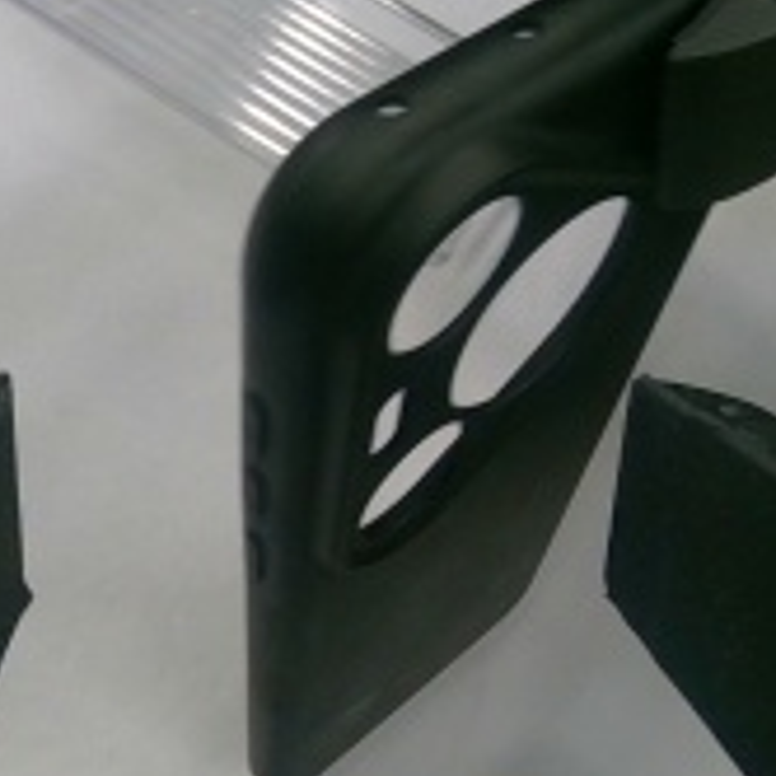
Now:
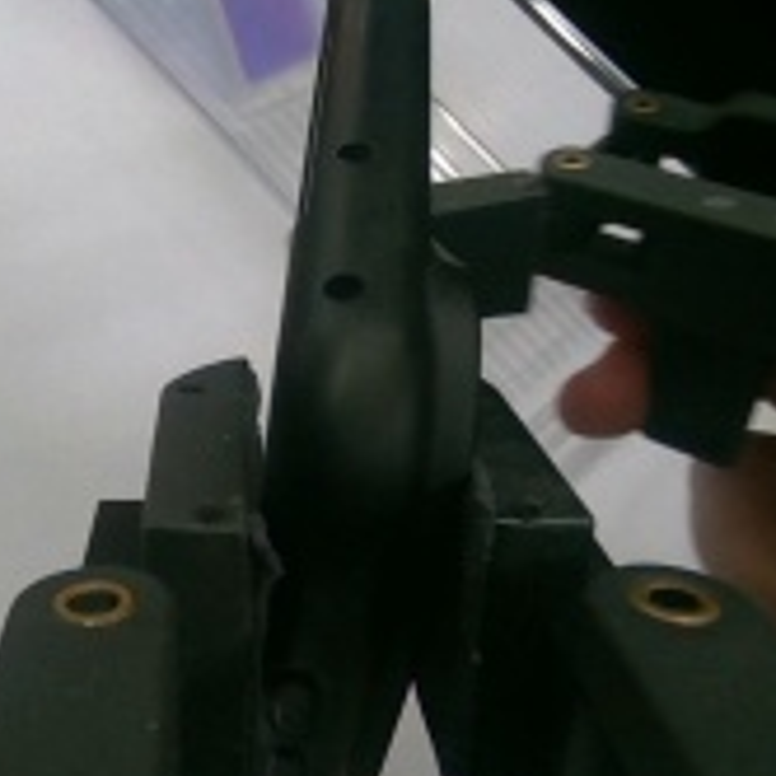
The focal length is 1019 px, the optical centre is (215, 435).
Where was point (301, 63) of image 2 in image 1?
out of view
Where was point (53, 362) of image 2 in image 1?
out of view
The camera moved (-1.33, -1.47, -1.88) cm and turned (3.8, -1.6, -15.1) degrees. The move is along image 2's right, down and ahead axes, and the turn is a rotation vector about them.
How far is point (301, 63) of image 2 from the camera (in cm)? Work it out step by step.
Match in image 1: out of view, so can't triangulate
Depth by eye: about 41.2 cm
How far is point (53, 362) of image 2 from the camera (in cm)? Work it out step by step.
Match in image 1: out of view, so can't triangulate
Depth by eye: about 29.7 cm
